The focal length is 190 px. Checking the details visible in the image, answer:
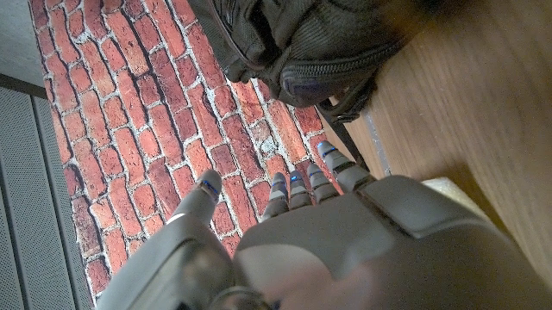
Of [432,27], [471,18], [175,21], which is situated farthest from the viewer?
[175,21]

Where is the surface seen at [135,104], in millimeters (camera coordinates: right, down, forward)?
(-432, -161, 609)

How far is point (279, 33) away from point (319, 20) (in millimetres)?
33

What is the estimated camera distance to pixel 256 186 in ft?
1.854

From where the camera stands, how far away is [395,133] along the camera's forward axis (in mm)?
218

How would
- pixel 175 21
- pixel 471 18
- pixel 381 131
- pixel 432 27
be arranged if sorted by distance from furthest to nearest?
pixel 175 21 > pixel 381 131 > pixel 432 27 > pixel 471 18

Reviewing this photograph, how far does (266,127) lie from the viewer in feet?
1.859

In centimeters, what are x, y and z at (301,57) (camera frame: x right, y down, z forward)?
(1.7, -5.5, 11.3)

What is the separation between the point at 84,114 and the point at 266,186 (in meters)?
0.630

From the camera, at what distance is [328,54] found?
0.324 ft

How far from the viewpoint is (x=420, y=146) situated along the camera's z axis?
0.609ft

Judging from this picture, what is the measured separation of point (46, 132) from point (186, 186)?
136.9cm

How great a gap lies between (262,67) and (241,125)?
382 millimetres

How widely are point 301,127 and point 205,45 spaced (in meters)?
0.370

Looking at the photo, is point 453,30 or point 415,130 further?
point 415,130

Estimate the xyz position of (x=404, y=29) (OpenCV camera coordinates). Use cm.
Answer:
(6.1, -5.4, 8.7)

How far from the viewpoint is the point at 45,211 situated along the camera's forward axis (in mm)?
1106

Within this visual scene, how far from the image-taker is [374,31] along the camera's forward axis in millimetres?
79

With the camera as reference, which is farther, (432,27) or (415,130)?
(415,130)

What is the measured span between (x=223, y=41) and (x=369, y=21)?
24.5 cm

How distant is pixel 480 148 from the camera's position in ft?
0.429

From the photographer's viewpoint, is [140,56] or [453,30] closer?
[453,30]

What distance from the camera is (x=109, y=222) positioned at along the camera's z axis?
594mm
